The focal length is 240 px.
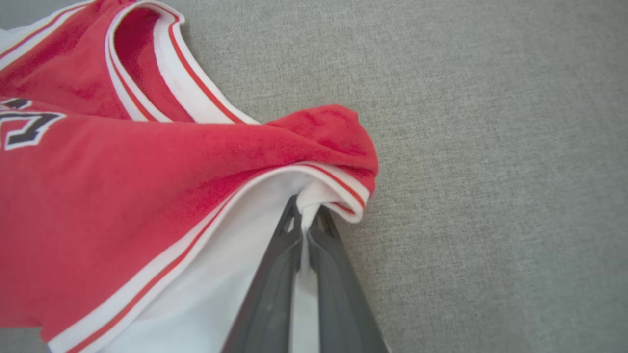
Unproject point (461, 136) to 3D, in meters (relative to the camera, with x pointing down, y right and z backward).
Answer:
(-0.030, 0.076, -0.123)

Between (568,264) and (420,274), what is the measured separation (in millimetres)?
69

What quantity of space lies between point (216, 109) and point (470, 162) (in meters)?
0.139

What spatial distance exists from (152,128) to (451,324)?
16.2cm

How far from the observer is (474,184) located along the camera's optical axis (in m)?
0.116

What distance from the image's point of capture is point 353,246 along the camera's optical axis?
4.52 inches

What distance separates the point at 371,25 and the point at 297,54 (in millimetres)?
50

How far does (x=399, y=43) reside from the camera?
5.55 inches

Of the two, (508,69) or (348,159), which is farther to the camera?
(508,69)

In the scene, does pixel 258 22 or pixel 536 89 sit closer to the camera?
pixel 536 89

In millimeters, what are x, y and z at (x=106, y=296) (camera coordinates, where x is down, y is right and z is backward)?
(50, -102, -112)

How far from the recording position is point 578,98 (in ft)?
0.406

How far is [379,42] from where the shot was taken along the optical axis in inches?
5.60

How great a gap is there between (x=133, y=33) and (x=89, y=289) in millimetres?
160

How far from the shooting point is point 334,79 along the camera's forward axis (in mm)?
138

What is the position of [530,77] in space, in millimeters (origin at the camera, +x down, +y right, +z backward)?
(-66, 121, -129)

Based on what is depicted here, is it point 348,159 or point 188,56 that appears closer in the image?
point 348,159

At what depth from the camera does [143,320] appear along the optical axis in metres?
0.111

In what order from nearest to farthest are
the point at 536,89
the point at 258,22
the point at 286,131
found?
the point at 286,131, the point at 536,89, the point at 258,22

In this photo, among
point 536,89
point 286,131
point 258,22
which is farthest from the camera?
point 258,22

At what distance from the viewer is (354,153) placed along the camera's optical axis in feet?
0.358

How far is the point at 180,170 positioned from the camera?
10.5cm

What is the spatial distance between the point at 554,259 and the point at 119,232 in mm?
202
